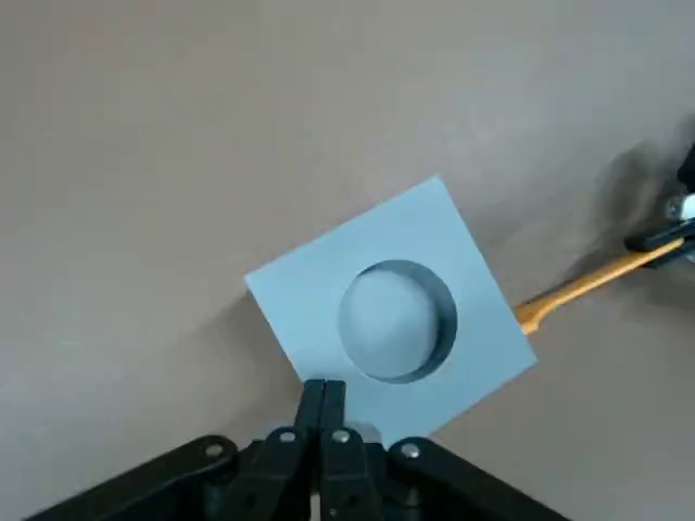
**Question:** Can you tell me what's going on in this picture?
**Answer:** A black gripper at the bottom edge is at a pale blue block with a round hole, while an orange-brown handle held by another black gripper reaches in from the right over a plain grey-beige surface.

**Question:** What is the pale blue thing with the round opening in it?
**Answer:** A square-looking block with a hole

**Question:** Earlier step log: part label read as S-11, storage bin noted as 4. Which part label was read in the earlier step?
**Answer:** The part label was S-11.

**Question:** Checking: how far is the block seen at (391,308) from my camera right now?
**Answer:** 183 millimetres

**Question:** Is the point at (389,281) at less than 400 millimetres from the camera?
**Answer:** yes

